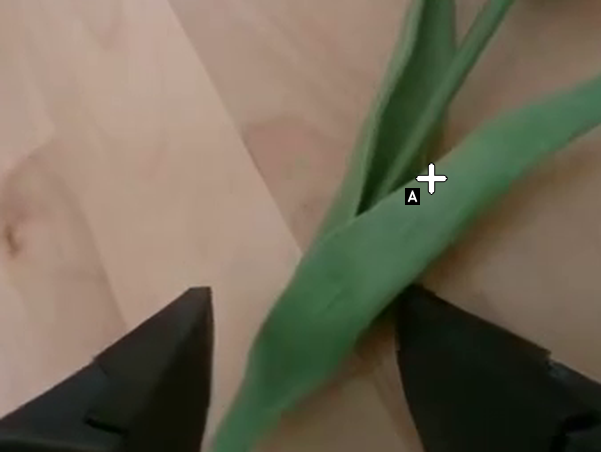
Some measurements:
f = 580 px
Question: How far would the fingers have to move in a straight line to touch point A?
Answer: roughly 4 centimeters

